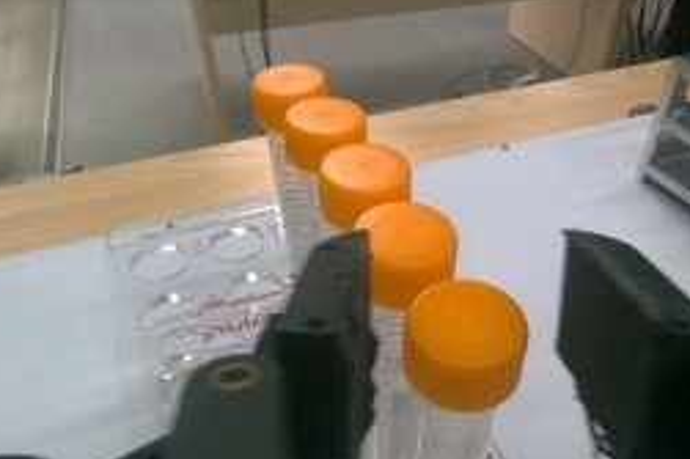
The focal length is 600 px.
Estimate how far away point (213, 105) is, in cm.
150.8
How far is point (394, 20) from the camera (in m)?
2.342
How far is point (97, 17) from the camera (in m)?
2.331
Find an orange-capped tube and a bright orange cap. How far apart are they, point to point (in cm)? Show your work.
Orange-capped tube: pixel (364, 174), depth ≈ 12.8 cm
Bright orange cap: pixel (465, 333), depth ≈ 8.6 cm
Difference in the image plane ≈ 3.5 cm
Depth difference = 12.8 − 8.6 = 4.2 cm
Straight-line distance = √(difference in the image plane² + depth difference²) = √(3.5² + 4.2²) = 5.5 cm
